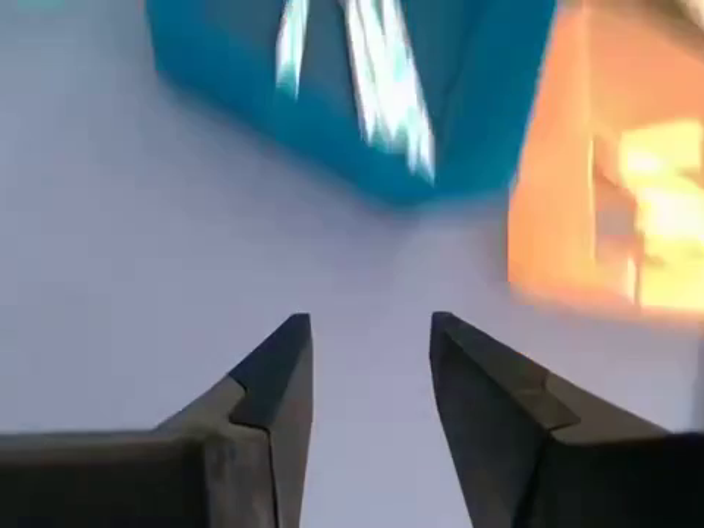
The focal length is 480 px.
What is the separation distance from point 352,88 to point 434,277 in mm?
123

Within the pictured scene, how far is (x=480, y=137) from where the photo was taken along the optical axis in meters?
0.287

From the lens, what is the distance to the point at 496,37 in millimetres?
325

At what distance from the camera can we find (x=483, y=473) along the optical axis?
7.9 cm

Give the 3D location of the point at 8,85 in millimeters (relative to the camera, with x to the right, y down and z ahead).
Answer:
(-153, -79, 201)

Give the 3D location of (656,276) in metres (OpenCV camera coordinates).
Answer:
(0.232, 0.010, 0.377)

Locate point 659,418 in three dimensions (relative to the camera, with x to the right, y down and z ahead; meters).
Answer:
(0.223, 0.113, 0.360)

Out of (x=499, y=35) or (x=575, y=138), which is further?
(x=499, y=35)

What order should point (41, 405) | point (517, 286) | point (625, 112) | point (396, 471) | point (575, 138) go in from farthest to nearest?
1. point (625, 112)
2. point (517, 286)
3. point (575, 138)
4. point (396, 471)
5. point (41, 405)

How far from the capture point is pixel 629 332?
14.27 inches

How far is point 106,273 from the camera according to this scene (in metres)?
0.206

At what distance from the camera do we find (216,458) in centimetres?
4.1

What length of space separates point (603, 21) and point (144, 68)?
0.919ft

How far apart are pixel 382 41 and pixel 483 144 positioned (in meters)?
0.088

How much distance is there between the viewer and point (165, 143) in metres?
0.229

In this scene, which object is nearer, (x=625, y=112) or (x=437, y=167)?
(x=437, y=167)

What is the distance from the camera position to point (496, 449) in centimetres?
7.4

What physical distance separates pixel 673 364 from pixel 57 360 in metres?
0.416

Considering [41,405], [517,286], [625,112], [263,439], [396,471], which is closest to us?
[263,439]

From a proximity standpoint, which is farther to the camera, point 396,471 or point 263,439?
point 396,471

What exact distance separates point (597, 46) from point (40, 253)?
35.7 cm

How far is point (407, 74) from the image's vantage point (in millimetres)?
303

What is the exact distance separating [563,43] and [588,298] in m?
0.162
